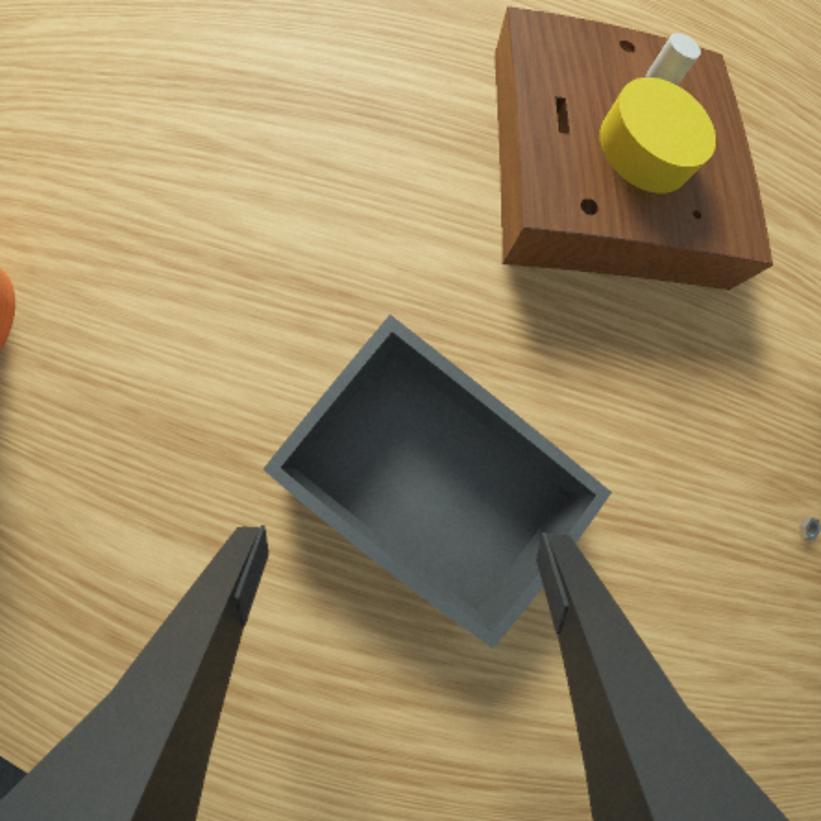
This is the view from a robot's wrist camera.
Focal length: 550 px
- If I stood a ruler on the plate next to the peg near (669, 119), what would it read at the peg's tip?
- ~2.1 cm
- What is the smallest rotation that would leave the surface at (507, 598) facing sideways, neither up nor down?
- ~1 deg
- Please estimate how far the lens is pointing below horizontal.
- ~83 deg
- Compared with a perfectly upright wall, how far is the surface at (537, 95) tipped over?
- ~90 deg
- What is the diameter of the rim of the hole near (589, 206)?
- ~0.7 cm
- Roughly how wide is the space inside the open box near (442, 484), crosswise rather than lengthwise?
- ~5.5 cm
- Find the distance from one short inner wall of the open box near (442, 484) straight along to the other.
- ~8.5 cm
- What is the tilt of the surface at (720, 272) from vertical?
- ~0 deg
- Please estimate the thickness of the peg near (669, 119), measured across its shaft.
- ~4.0 cm
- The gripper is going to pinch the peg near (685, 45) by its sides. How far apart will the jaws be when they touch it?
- ~1.4 cm
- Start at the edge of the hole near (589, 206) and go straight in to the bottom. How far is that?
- ~0.6 cm
